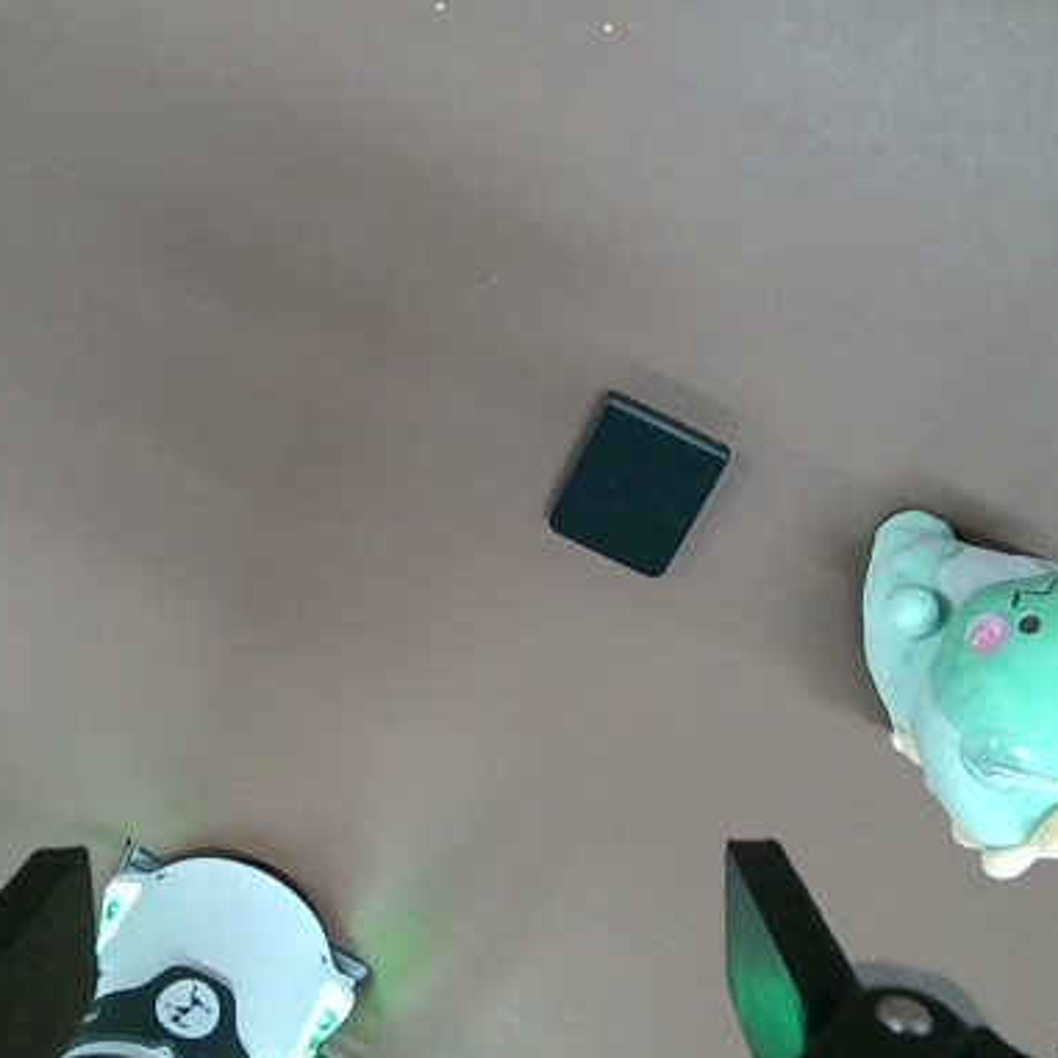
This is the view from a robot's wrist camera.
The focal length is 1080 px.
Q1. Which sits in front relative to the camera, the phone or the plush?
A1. The plush

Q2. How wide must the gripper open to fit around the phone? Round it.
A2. About 7 cm

